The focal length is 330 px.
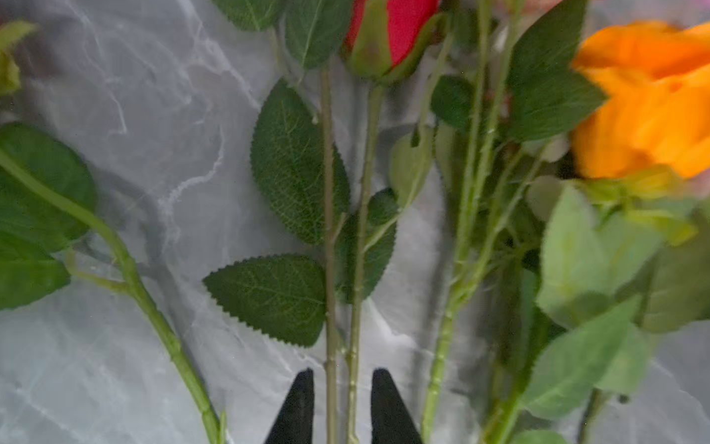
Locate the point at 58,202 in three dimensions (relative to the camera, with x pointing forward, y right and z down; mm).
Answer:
(111, -102, -6)

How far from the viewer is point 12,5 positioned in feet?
0.41

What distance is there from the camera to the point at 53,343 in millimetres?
122

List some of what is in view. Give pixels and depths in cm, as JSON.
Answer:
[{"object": "blurred orange rose", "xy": [672, 104], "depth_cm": 11.5}]

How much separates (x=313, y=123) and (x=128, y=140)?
77 mm

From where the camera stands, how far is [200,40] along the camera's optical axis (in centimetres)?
14.5

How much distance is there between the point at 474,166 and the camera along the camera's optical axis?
0.527ft

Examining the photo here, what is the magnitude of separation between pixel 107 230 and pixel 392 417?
0.11 meters

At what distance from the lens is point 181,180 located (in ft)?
0.46

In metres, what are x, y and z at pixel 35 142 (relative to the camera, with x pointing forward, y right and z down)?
(0.119, -0.119, -0.028)

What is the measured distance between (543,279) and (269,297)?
0.340 feet

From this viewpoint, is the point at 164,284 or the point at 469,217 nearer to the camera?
the point at 164,284

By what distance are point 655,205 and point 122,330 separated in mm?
215

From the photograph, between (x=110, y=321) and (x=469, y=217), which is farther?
(x=469, y=217)

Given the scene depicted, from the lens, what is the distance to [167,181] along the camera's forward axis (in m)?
0.14

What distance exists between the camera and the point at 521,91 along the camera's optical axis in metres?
0.14

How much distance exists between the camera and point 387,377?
90 millimetres
